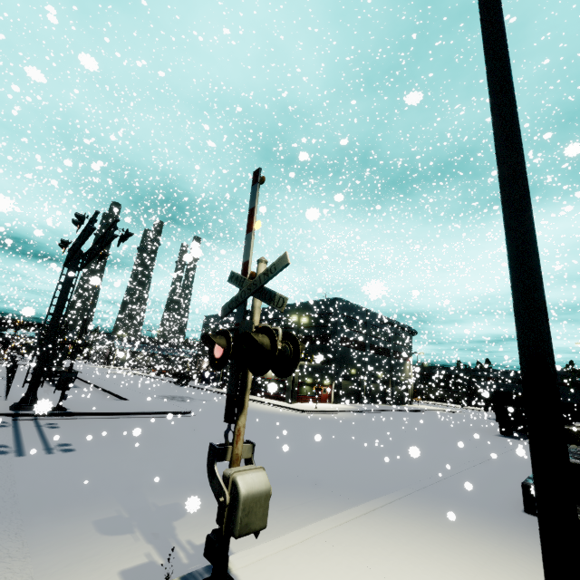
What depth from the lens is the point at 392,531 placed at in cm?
657

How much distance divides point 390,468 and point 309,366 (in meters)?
24.7

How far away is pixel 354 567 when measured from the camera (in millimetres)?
5152

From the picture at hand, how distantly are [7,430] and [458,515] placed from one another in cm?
1665

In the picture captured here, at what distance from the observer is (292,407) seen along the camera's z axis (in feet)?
96.2

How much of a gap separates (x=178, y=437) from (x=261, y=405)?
17657 millimetres

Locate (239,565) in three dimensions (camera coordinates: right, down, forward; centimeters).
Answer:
(-84, 460, 485)

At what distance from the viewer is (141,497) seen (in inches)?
295

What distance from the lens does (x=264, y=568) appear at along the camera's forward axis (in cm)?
488

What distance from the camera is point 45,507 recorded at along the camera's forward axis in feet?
21.5

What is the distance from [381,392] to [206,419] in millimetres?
37418

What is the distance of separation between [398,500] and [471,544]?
88.2 inches

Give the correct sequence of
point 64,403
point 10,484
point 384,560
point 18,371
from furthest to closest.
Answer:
point 18,371 → point 64,403 → point 10,484 → point 384,560

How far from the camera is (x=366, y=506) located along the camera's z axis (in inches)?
302

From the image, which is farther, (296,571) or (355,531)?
(355,531)

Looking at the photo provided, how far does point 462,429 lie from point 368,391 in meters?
14.5

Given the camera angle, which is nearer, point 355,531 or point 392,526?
point 355,531

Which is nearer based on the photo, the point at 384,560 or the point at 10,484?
the point at 384,560

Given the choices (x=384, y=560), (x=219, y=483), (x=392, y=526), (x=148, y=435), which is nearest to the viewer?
(x=219, y=483)

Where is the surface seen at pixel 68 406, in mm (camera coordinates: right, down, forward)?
(-13288, 6983, 17391)

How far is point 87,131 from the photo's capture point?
44.7 feet

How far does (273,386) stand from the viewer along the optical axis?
430cm

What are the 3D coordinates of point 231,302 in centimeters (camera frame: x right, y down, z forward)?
(-113, 24, 560)
